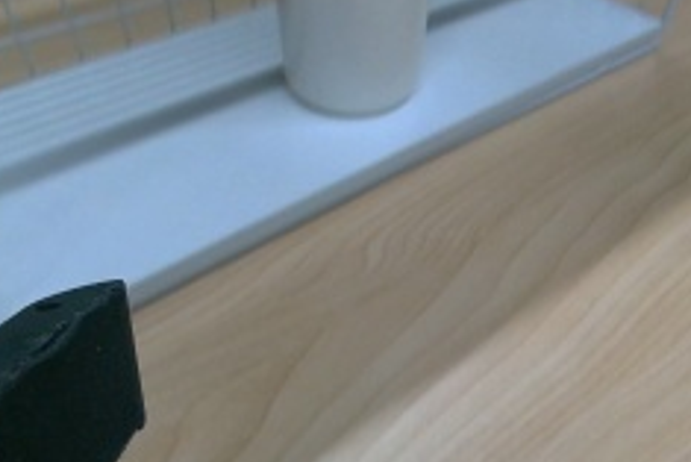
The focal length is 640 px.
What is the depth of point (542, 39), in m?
0.35
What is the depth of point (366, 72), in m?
0.28
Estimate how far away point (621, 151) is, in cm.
32.0
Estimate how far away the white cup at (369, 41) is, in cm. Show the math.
Actual span ~ 6.0 cm
Edges: (283, 41), (421, 41)
Apparent span = 421 - 283 = 138 px
Depth = focal length * actual span / apparent span = 640 * 6.0 / 138 = 27.8 cm
